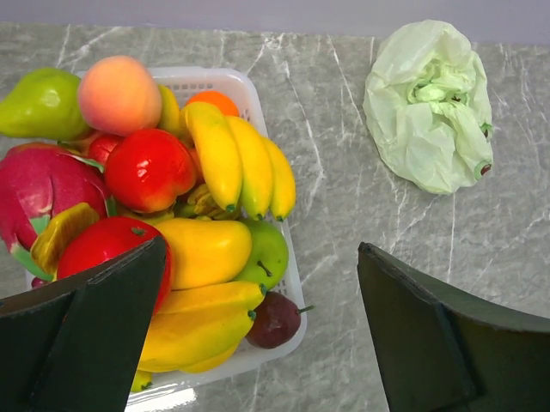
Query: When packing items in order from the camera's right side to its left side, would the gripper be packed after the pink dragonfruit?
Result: no
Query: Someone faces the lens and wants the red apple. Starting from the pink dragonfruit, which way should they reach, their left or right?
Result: left
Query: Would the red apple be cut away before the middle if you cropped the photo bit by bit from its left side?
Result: yes
